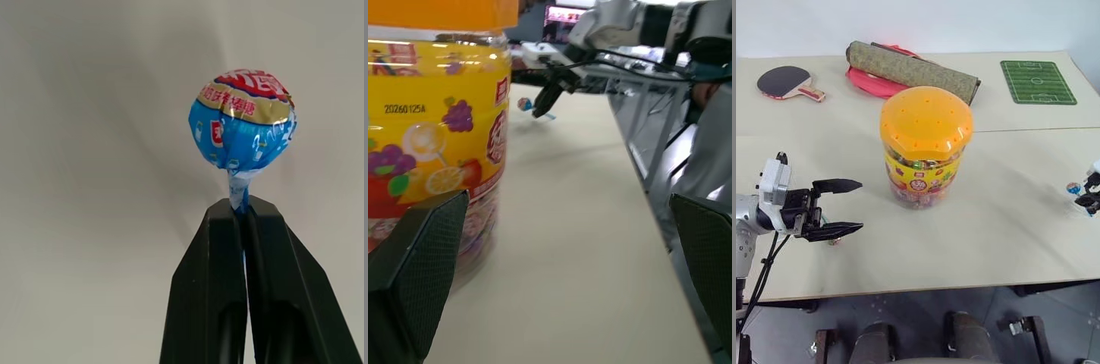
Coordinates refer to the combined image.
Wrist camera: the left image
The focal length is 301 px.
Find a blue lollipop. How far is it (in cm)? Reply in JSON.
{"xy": [242, 122], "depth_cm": 7.2}
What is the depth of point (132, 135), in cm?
10.4
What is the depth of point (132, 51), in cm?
9.8
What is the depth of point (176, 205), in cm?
10.8
